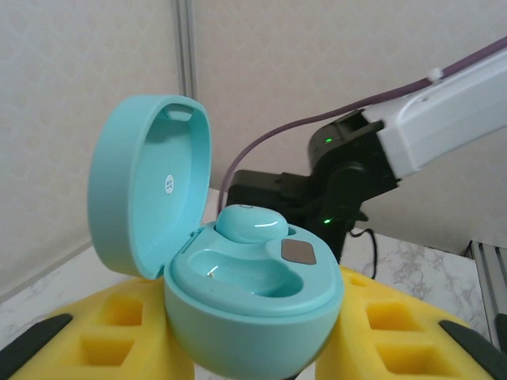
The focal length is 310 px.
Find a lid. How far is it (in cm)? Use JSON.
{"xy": [150, 186], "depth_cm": 7.5}
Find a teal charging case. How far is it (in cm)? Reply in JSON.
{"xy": [253, 317], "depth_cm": 5.2}
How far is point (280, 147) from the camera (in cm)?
78.9
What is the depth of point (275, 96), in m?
0.74
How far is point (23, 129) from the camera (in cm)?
49.7
